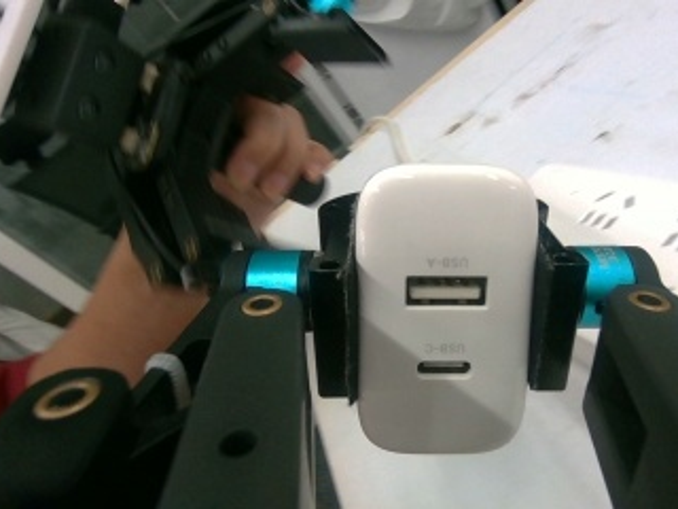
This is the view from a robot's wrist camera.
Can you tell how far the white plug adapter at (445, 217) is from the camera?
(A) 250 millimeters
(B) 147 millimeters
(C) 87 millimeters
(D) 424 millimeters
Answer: (C) 87 millimeters
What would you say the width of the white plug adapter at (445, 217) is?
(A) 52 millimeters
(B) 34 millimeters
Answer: (B) 34 millimeters
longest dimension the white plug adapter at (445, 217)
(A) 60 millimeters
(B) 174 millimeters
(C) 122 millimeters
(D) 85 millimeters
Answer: (A) 60 millimeters
